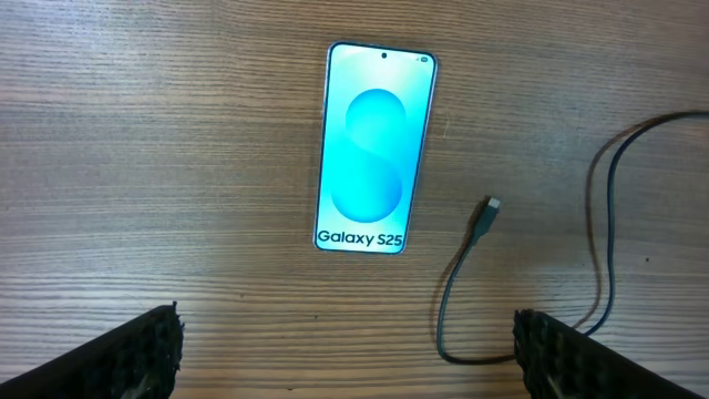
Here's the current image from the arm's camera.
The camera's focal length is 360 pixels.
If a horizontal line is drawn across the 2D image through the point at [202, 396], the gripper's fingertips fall above it.
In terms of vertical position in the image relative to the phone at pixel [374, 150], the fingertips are further down.
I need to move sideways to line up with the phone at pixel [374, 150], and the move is 1.4 cm right.
